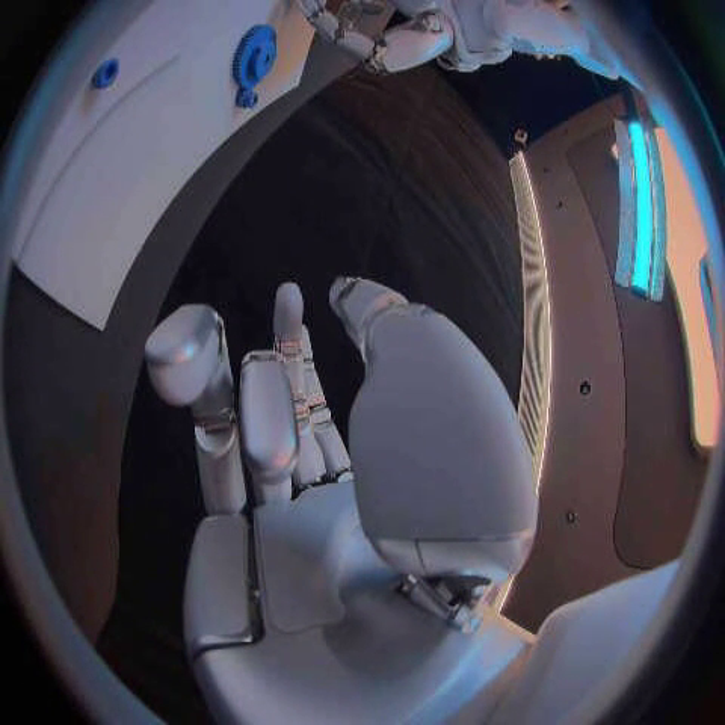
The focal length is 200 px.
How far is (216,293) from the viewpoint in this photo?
213mm

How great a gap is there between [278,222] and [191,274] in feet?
0.429

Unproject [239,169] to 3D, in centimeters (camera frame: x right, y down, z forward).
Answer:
(-17.5, -23.1, 22.1)

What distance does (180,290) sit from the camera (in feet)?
0.631

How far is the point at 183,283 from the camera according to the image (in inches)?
7.64

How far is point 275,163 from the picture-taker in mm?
244

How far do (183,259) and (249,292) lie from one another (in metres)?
0.103

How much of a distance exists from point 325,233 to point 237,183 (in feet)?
0.488

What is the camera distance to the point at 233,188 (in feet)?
0.718

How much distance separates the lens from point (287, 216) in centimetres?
25.1

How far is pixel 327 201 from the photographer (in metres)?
0.276

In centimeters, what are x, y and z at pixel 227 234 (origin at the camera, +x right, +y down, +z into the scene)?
(-17.2, -13.6, 21.8)

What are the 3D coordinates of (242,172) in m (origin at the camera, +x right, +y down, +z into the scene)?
(-0.170, -0.226, 0.223)

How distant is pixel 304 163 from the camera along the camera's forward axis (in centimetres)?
26.3

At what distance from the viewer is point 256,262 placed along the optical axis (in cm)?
23.3

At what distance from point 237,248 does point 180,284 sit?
0.279 ft

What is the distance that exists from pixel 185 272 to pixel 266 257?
0.366 feet

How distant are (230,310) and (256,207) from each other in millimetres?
125
